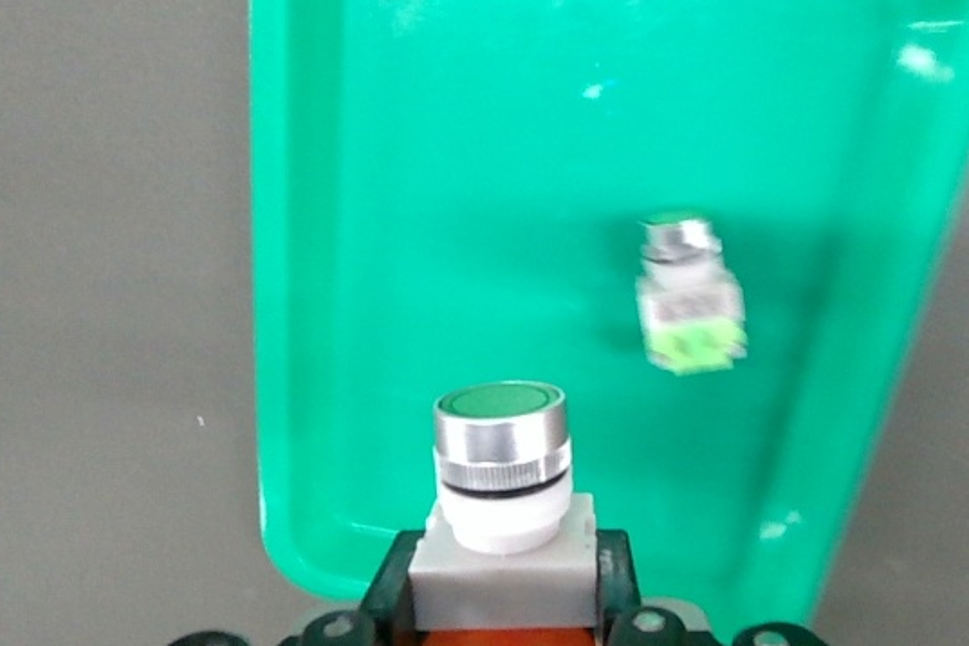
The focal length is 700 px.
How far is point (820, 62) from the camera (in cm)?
26.4
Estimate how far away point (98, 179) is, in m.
0.304
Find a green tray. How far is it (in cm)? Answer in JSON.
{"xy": [493, 76], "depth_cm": 27.5}
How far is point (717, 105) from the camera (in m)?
0.273
